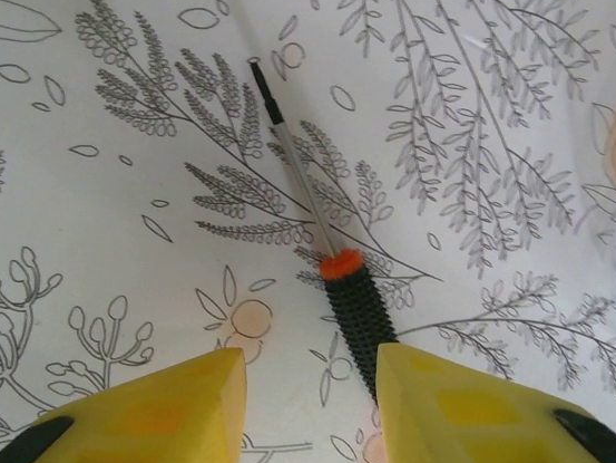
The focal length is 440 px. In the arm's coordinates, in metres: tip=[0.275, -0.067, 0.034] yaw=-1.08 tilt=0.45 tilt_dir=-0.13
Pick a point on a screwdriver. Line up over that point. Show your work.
Screwdriver: at (361, 314)
Going straight down, the gripper lands at: (289, 331)
Error right in the image ≈ 0.015 m
Error up in the image ≈ 0.008 m
Image right, in the arm's axes = (cos(yaw), sin(yaw)) = (cos(-1.08), sin(-1.08)) = (0.471, -0.882)
Image up, in the arm's axes = (-sin(yaw), cos(yaw)) = (0.882, 0.471)
Move = error right × image right + error up × image up = 0.015 × (0.471, -0.882) + 0.008 × (0.882, 0.471) = (0.014, -0.009) m
Target = tip + move = (0.275, -0.067) + (0.014, -0.009) = (0.289, -0.076) m
Length of the move = √(0.014² + (-0.009)²) = 0.017 m
Lined up before moving (within 0.02 m)? 0.017 < 0.02, so yes
